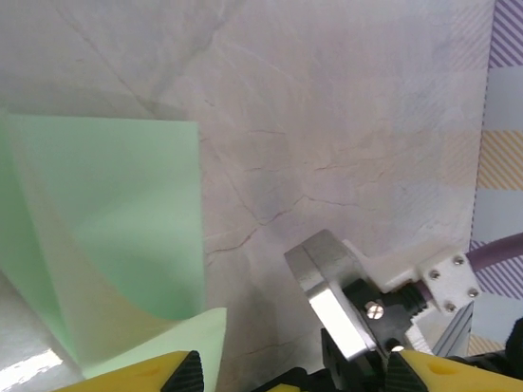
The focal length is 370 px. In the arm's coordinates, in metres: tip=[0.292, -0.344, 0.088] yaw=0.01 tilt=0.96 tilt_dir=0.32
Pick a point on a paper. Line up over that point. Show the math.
Paper: pixel (99, 242)
Spot straight below the gripper: (137, 305)
Error right in the picture ~ -0.012 m
Error up in the picture ~ 0.025 m
Picture right, in the arm's axes = (cos(yaw), sin(yaw)) = (cos(0.01), sin(0.01)) = (1.000, 0.010)
Picture up, in the arm's axes = (-sin(yaw), cos(yaw)) = (-0.010, 1.000)
Move = error right * picture right + error up * picture up = -0.012 * (1.000, 0.010) + 0.025 * (-0.010, 1.000) = (-0.012, 0.025) m
Target = tip + move = (0.292, -0.344) + (-0.012, 0.025) = (0.280, -0.319) m
Length of the move = sqrt((-0.012)**2 + 0.025**2) = 0.028 m
Lined up before the move (within 0.02 m)? 0.028 >= 0.02, so no
